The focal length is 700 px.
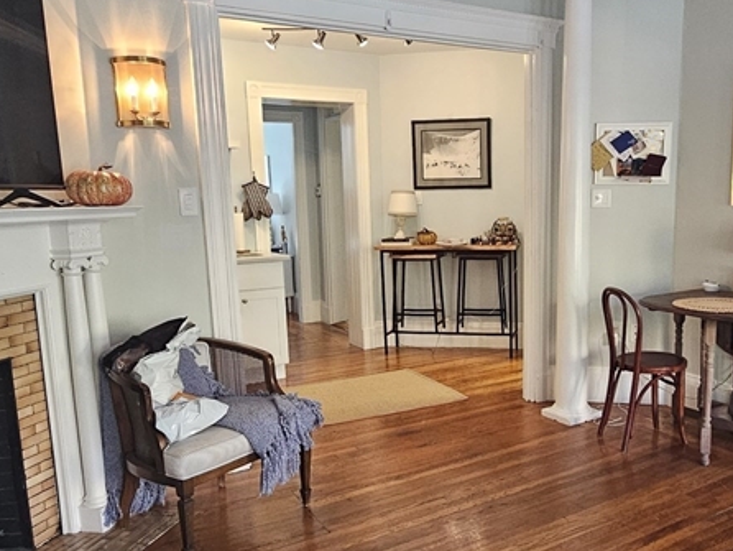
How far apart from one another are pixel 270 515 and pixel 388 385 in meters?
2.03

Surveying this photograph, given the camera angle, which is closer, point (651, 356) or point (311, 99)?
point (651, 356)

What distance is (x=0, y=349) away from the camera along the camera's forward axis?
8.80ft

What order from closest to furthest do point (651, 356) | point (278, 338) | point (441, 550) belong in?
point (441, 550) → point (651, 356) → point (278, 338)

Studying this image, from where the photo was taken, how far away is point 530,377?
4397 millimetres

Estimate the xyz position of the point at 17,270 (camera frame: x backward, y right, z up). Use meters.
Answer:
(-2.67, -1.21, 0.00)

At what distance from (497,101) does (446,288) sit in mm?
1662

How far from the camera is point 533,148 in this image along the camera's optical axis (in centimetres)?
431

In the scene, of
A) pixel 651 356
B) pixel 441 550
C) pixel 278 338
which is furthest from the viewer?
pixel 278 338

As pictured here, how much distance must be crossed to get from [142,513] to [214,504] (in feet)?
0.98

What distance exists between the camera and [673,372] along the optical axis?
342cm

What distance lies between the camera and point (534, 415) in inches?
162

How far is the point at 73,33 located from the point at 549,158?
2634 millimetres

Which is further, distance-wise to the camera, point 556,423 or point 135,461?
point 556,423

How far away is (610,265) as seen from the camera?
413cm

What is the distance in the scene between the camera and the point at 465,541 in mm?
2613

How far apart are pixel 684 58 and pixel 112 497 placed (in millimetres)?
3745

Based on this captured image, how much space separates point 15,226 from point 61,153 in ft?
1.65

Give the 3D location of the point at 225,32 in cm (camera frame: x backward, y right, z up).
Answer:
(-563, -100, 179)

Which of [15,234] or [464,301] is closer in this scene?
[15,234]

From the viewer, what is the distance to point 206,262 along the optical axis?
3414 millimetres

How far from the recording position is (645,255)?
4097 millimetres

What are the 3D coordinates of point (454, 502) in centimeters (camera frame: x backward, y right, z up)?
(-296, 40, -101)
